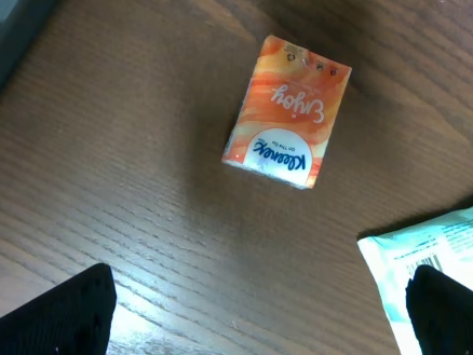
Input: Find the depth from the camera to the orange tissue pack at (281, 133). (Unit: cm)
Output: 19.1 centimeters
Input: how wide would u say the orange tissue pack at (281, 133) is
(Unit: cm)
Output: 5.0 centimeters
